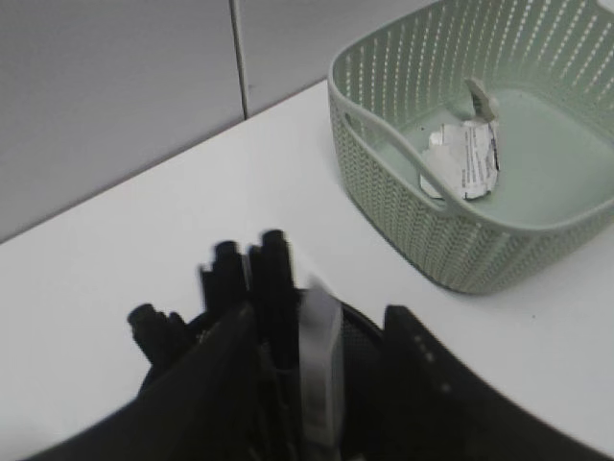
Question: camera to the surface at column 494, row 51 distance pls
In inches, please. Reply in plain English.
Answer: The camera is 13.4 in from the surface at column 494, row 51.

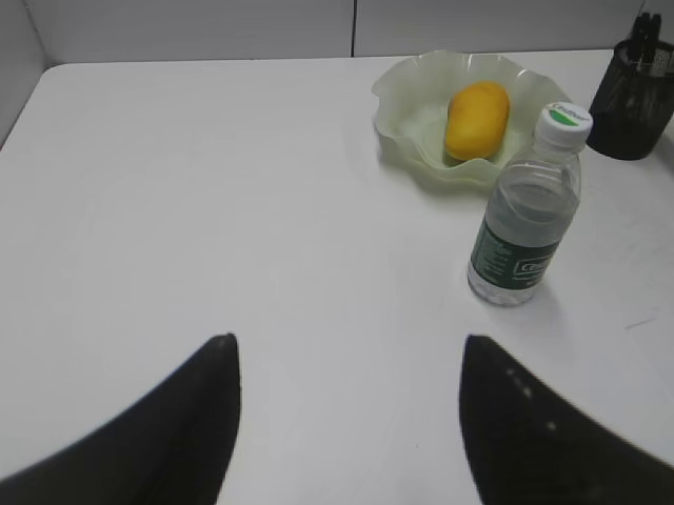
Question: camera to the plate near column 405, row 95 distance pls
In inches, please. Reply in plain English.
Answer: The camera is 23.3 in from the plate near column 405, row 95.

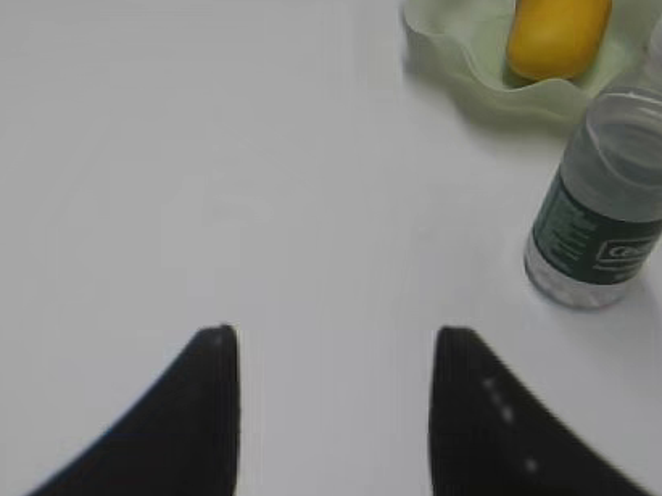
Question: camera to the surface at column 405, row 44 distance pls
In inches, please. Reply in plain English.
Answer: The camera is 22.2 in from the surface at column 405, row 44.

